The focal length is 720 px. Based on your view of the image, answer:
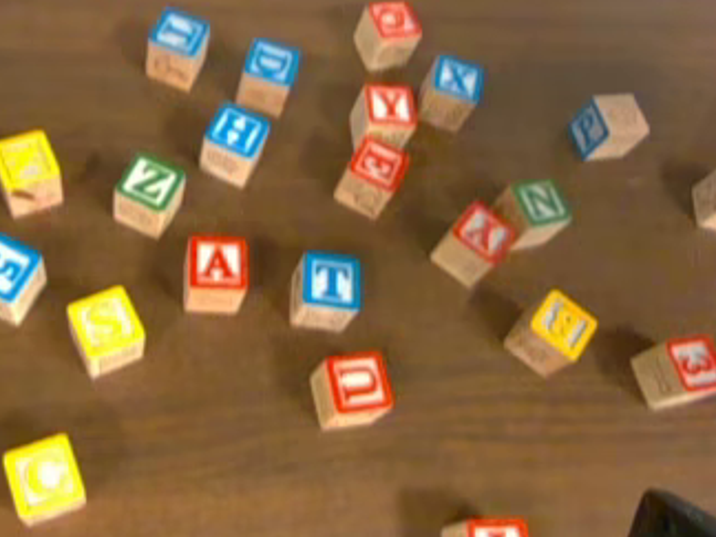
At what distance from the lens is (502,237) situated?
16.99 inches

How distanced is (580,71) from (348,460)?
1.131ft

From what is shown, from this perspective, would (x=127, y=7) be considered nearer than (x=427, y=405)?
No

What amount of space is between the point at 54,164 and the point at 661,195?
397mm

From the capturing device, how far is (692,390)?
424 mm

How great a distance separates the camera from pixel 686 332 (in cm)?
48.0

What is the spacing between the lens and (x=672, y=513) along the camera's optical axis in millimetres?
90

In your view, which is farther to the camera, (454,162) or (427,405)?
(454,162)

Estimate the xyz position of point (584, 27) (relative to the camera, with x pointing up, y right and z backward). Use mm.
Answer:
(181, 166, -584)

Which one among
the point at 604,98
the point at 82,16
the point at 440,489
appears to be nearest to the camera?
the point at 440,489

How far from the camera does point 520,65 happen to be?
0.546 meters

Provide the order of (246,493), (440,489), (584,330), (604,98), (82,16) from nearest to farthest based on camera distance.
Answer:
(246,493) < (440,489) < (584,330) < (82,16) < (604,98)

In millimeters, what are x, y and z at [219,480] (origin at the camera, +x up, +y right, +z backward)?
(-106, -69, -351)

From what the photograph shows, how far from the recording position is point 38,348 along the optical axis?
1.148 feet

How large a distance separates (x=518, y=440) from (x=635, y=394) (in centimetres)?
8.3

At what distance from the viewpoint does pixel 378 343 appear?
412 millimetres

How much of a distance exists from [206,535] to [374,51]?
1.052ft

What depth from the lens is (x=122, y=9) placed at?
0.464 meters

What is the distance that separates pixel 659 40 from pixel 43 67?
1.504 feet

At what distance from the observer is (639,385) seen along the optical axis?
45.2 cm

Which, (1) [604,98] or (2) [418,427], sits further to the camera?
(1) [604,98]

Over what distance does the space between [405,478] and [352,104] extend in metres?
0.243

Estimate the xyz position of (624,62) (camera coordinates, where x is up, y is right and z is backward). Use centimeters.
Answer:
(15.1, 19.2, -57.8)
